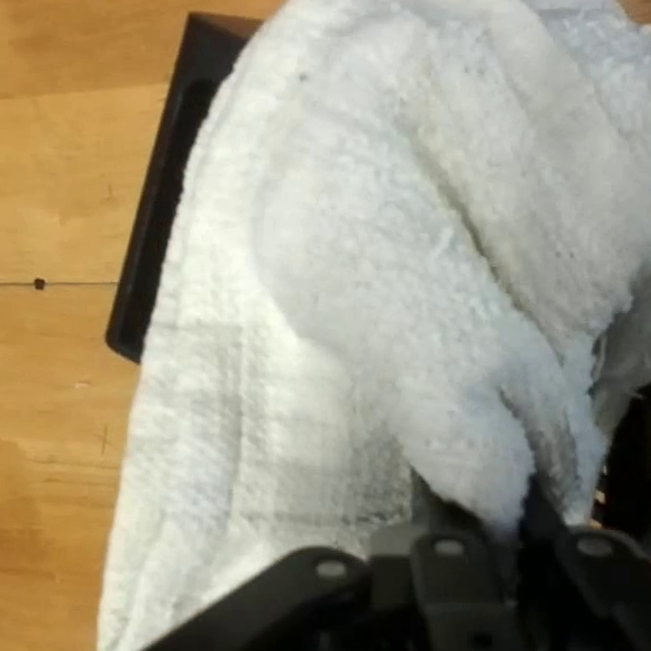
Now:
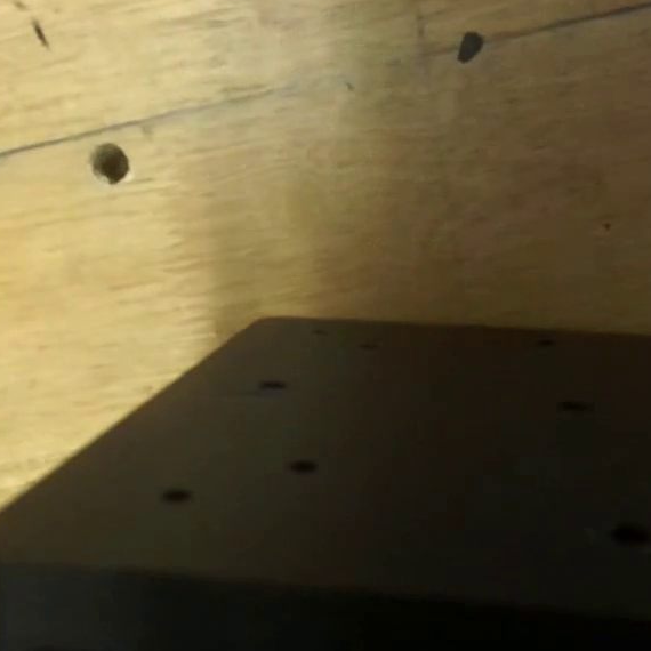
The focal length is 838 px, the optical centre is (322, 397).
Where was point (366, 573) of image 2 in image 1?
on the gripper
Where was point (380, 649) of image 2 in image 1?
on the gripper
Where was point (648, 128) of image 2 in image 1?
out of view
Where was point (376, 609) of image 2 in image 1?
on the gripper
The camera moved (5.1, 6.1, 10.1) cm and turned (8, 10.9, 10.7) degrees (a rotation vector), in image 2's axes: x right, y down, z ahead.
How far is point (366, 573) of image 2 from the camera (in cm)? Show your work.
In image 1: it moves with the camera, so can't triangulate
Estimated depth ≈ 7.9 cm
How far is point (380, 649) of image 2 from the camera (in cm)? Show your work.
In image 1: it moves with the camera, so can't triangulate
Estimated depth ≈ 7.7 cm
